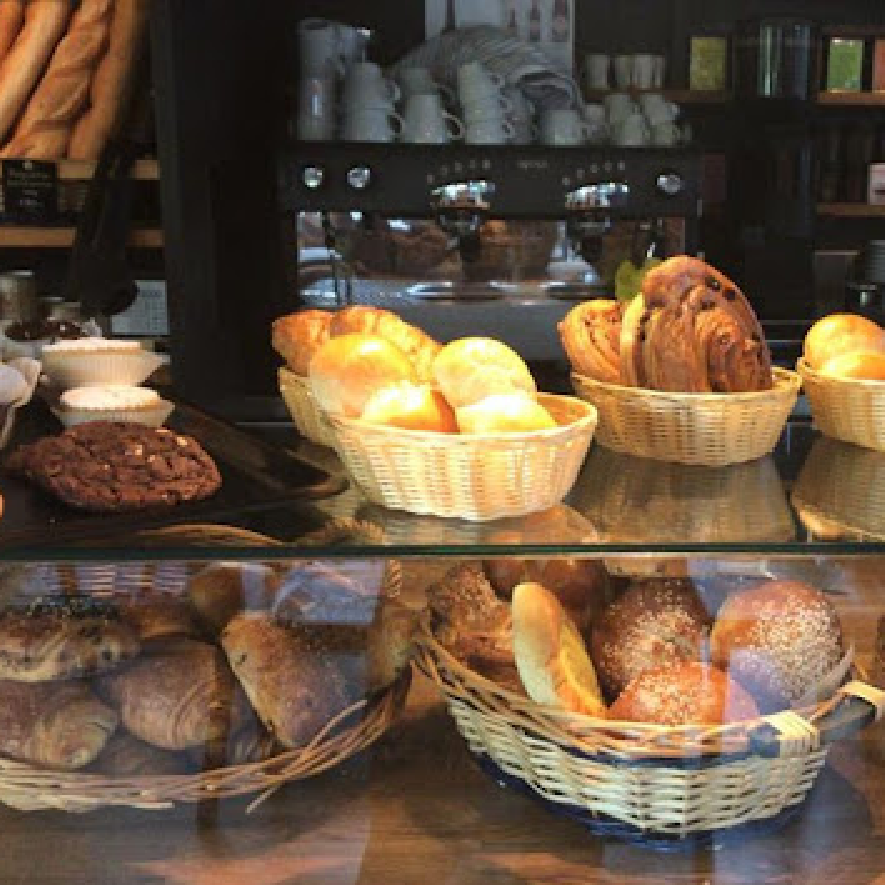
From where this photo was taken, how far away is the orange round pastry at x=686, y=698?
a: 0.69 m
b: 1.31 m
b
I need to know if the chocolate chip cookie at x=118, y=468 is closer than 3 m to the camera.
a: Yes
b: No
a
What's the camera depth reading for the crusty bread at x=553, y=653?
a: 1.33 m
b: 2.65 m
a
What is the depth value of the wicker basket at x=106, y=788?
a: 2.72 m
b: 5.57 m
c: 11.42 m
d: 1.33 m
d
